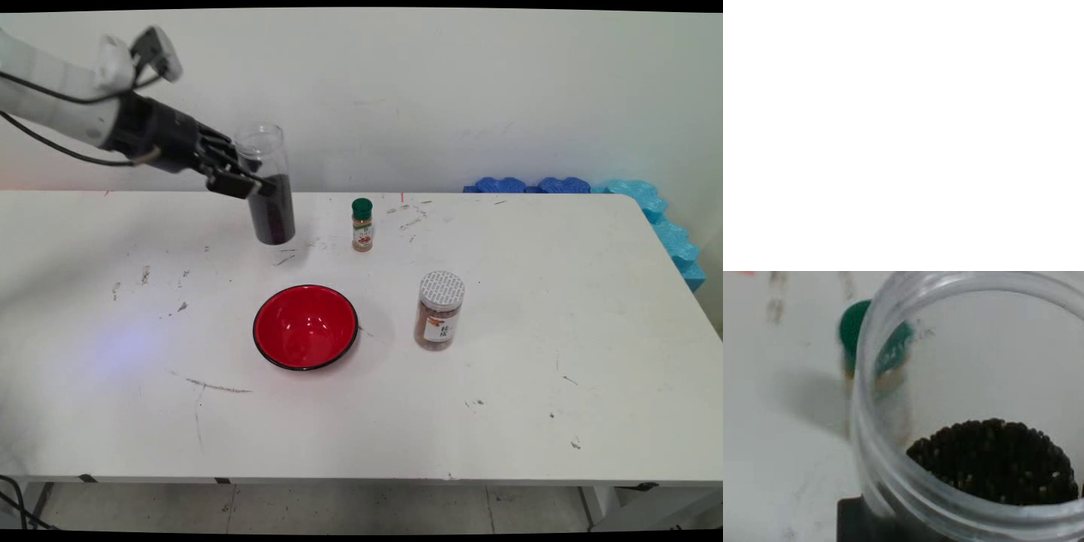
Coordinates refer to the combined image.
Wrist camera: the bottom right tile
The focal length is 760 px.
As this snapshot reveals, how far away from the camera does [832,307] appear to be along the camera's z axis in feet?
1.675

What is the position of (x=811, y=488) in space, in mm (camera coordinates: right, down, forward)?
(-54, 48, 443)

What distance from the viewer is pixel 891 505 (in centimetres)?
16.0

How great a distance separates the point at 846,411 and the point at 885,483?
314 mm

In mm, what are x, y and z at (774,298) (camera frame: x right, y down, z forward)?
(-86, -73, 512)

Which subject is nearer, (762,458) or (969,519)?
(969,519)

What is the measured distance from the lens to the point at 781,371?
48.3cm

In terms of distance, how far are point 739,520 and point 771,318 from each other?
0.471ft

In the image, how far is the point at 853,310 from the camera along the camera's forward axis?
38.4cm

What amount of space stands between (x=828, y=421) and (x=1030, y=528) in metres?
0.325

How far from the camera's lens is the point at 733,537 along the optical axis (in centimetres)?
42.6

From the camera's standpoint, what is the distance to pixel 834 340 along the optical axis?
0.497 m

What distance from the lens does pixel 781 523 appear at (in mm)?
431

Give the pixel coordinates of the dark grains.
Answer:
[990, 461]

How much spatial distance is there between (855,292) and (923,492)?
0.381m

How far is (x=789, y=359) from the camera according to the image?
0.488 metres

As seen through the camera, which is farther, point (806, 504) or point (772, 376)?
point (772, 376)
